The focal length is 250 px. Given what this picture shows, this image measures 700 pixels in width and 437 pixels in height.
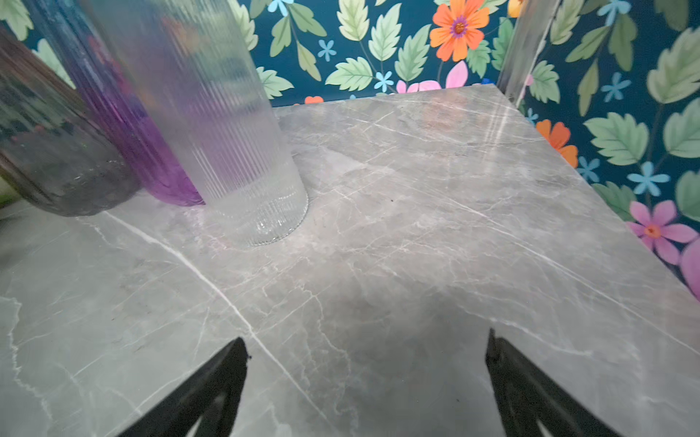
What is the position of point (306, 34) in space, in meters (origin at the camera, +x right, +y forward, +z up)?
(-0.090, 0.366, 0.248)

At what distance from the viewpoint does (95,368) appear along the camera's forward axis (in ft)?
0.565

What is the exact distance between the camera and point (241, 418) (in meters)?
0.149

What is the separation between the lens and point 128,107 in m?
0.199

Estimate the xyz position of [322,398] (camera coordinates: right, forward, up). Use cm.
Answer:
(-2.7, 15.3, -11.0)

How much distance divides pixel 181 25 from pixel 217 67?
2.4 cm

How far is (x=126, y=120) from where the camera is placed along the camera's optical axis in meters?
0.207

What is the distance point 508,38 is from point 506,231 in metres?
0.339

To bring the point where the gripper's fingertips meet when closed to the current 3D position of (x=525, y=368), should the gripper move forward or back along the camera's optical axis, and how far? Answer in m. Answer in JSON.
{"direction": "back", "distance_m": 0.019}

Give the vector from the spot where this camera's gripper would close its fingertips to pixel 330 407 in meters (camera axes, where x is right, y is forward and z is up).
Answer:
(-0.021, 0.056, -0.062)

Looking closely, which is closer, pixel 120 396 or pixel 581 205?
pixel 120 396

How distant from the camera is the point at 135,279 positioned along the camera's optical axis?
216 mm

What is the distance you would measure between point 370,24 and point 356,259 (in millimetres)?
336

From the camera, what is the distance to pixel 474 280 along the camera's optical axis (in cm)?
19.6

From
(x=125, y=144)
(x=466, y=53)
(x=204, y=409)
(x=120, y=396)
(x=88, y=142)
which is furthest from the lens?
(x=466, y=53)

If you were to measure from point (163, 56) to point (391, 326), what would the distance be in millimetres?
213

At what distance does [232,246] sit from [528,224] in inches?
10.92

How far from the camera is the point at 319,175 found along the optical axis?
28.8 centimetres

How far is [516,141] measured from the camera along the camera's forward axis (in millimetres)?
307

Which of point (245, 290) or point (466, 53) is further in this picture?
point (466, 53)

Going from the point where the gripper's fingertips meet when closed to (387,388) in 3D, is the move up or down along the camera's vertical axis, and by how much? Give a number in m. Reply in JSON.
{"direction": "down", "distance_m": 0.054}

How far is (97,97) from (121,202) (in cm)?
12.9

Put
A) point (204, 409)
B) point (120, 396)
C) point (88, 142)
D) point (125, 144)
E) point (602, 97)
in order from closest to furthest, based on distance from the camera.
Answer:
point (204, 409)
point (120, 396)
point (125, 144)
point (88, 142)
point (602, 97)

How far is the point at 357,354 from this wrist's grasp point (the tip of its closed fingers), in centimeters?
8.4

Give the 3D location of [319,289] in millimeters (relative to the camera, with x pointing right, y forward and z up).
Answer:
(-37, 199, -60)

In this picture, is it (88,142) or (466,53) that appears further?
(466,53)

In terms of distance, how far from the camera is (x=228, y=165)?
185 millimetres
